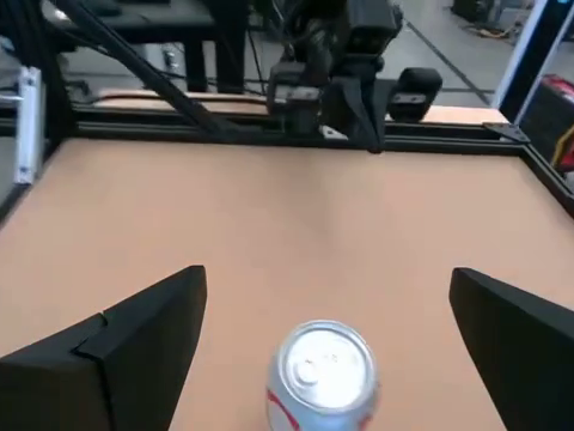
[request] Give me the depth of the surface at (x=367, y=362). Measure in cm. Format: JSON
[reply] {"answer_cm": 21.2}
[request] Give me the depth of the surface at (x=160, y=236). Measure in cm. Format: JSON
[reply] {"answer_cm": 44.9}
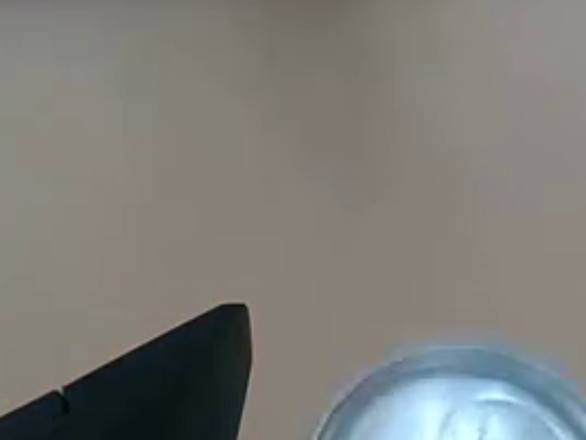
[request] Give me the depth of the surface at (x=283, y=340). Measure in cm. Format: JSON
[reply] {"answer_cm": 27.4}
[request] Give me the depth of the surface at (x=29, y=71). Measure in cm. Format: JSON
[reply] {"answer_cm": 40.2}
